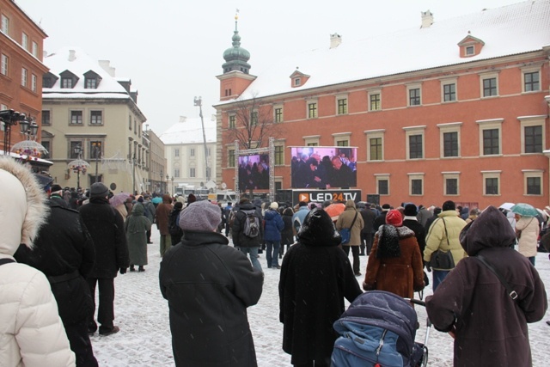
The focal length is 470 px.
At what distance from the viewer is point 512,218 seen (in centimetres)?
1594

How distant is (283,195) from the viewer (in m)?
22.9

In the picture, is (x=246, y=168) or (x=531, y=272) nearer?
(x=531, y=272)

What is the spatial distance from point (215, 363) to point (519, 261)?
7.35 feet

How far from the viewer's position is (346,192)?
910 inches

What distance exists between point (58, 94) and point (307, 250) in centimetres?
4723

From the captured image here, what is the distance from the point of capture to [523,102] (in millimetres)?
33094

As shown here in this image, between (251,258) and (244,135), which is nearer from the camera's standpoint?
(251,258)

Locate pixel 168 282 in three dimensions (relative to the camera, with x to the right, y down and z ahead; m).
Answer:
(-0.77, 0.72, 3.40)

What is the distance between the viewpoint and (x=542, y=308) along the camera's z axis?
3.32 meters

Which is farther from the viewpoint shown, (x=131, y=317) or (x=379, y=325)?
(x=131, y=317)

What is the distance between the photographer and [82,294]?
412cm

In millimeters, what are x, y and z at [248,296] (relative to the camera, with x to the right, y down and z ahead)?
(-188, 808, 3375)

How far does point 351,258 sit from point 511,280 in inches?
449

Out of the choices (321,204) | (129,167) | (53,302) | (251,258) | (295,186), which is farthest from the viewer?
(129,167)

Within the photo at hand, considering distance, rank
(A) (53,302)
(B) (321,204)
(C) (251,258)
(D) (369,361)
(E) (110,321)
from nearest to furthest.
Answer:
1. (A) (53,302)
2. (D) (369,361)
3. (E) (110,321)
4. (C) (251,258)
5. (B) (321,204)

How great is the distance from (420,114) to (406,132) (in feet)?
6.02

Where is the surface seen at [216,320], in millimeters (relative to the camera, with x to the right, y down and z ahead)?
(-407, 944, 3250)

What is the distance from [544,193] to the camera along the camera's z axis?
31406mm

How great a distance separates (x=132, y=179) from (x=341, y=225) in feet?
131

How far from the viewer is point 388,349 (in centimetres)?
310

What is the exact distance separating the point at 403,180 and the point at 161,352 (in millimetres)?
34802

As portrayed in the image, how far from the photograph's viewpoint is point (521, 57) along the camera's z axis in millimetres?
33094
